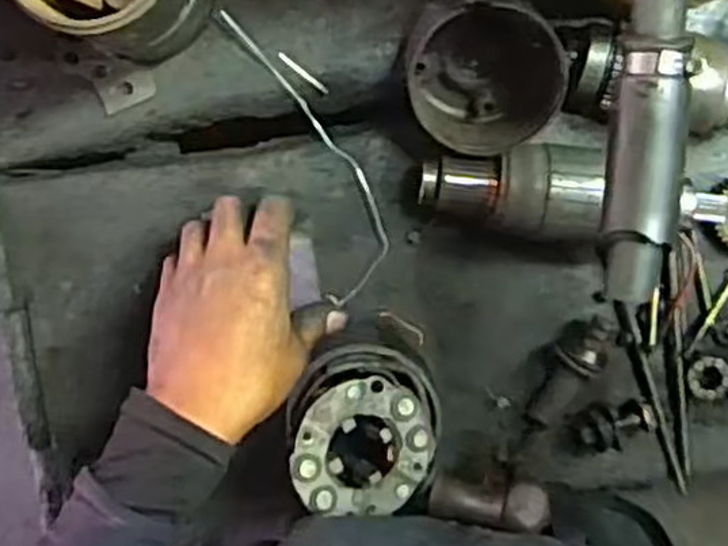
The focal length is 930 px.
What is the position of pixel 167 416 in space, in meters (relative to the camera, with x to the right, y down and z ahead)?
(-0.099, 0.072, 0.470)

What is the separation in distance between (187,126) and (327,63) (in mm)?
101

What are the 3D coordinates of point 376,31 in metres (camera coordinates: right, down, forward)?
(0.008, -0.150, 0.573)

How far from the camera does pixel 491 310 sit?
0.62m

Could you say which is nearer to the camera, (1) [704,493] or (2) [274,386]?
(2) [274,386]

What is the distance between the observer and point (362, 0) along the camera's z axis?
569 mm

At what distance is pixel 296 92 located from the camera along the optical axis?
0.59 metres

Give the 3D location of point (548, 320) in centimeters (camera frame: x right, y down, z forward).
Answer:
(12.3, 3.2, 62.5)

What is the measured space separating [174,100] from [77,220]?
99mm

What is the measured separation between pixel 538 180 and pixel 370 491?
0.664ft

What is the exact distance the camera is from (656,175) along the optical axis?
35.9 centimetres

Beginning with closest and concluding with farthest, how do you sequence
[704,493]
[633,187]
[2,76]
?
[633,187] → [2,76] → [704,493]

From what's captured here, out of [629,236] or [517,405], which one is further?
[517,405]

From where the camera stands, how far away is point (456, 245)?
0.60 m

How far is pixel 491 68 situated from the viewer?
0.57m

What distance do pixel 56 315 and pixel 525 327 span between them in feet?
1.01

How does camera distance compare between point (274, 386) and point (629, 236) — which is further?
point (274, 386)

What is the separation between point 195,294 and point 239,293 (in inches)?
0.91

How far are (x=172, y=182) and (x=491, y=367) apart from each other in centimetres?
24.4

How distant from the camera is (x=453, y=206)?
564mm

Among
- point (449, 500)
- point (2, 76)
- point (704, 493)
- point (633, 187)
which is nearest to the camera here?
point (633, 187)

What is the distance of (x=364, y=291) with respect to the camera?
613 mm

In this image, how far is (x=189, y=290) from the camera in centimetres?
49.7
